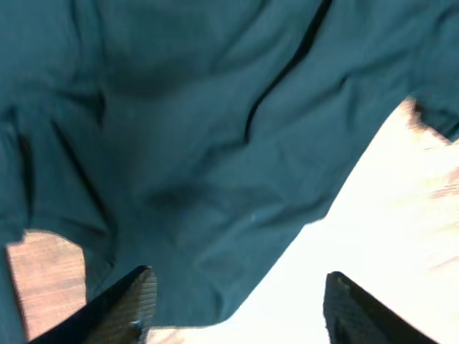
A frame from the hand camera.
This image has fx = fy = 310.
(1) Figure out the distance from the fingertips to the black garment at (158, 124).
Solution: 0.202 metres.
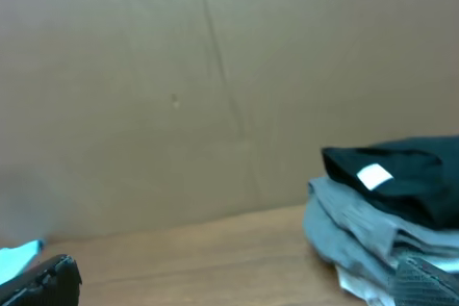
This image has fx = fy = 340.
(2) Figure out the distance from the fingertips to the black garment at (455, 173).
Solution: 0.366 metres.
